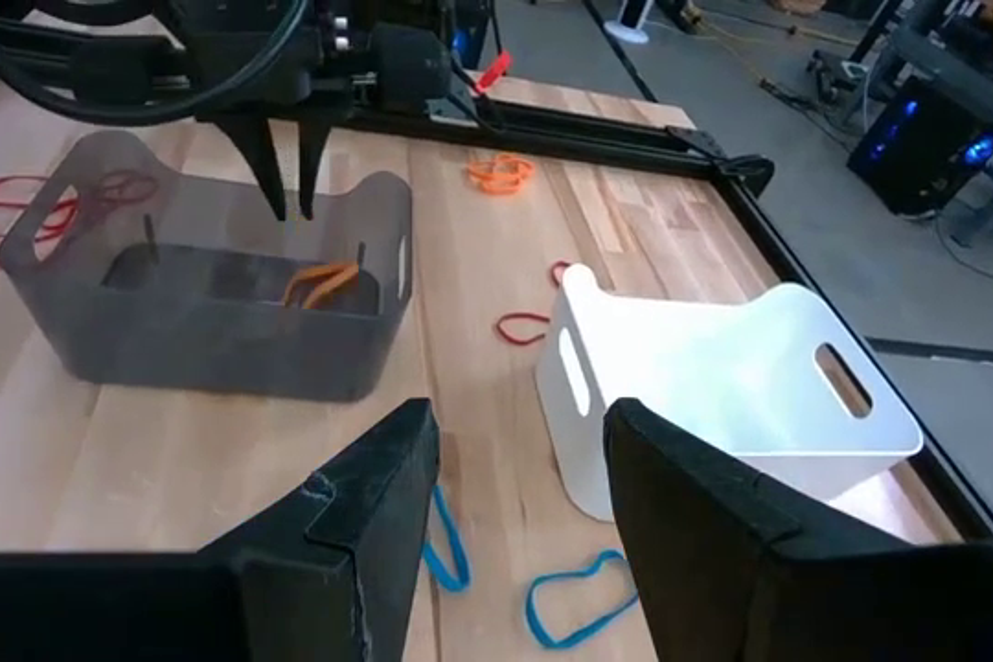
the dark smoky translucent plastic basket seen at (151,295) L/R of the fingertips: left
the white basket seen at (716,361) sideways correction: 16.8 centimetres right
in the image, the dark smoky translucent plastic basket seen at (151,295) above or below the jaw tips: above
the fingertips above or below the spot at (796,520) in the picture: above
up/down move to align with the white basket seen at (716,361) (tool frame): 12.5 centimetres down
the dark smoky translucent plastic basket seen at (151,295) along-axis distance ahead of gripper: 16.9 centimetres
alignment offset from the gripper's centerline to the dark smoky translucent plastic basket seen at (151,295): 16.1 centimetres left; 2.7 centimetres down
